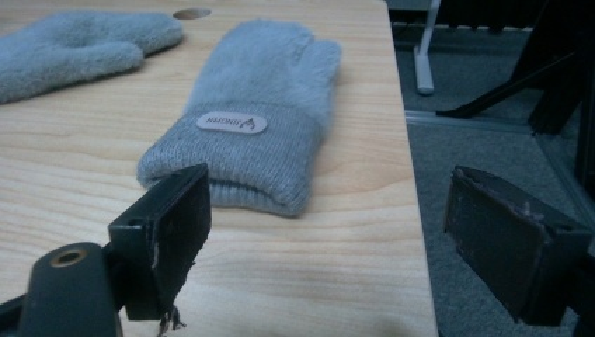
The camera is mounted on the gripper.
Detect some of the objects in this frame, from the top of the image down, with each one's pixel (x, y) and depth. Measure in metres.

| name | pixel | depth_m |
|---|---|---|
| gray fuzzy mitten | [59, 49] | 0.248 |
| gray fuzzy mitten | [258, 110] | 0.169 |

